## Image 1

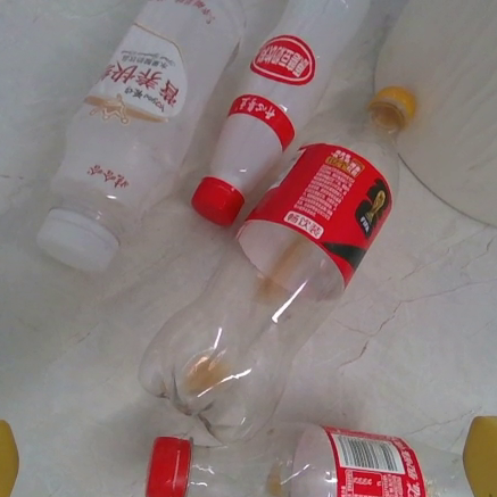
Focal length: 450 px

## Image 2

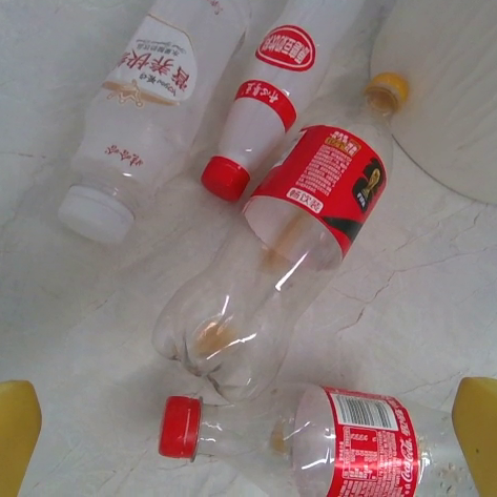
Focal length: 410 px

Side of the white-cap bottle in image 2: left.
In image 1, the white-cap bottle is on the left.
